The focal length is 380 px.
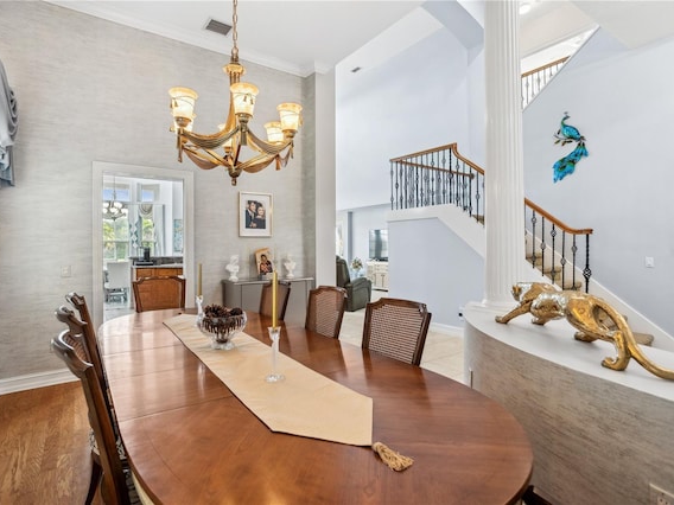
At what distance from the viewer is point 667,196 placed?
4426 millimetres

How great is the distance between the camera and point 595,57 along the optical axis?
198 inches

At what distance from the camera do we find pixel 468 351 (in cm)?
256

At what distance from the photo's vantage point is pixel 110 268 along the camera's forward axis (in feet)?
12.8

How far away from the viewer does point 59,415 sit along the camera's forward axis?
2.77 meters

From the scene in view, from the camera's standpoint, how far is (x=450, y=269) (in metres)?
5.40

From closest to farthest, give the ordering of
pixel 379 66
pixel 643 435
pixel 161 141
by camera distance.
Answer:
pixel 643 435
pixel 161 141
pixel 379 66

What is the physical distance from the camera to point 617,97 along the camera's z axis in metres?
4.83

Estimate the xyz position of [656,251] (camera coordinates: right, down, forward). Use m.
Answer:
(3.79, -0.01, 4.49)

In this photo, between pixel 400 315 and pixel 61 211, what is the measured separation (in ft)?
10.9

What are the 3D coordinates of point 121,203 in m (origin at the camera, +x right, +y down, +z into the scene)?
(-2.29, -0.52, 3.96)

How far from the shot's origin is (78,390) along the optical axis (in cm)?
326

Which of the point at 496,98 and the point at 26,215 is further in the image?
the point at 26,215

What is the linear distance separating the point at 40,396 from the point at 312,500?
3468mm

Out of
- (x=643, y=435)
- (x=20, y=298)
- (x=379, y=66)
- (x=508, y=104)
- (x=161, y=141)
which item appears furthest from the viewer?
(x=379, y=66)

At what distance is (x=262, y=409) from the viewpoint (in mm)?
1183

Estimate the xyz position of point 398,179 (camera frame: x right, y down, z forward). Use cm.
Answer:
(118, -141, 729)

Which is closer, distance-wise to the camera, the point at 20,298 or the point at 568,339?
the point at 568,339

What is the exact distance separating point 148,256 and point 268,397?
362 cm

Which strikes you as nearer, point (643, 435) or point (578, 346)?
point (643, 435)

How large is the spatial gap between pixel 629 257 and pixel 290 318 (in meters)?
4.27

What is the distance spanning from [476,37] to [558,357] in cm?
707

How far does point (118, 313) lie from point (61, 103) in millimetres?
2103
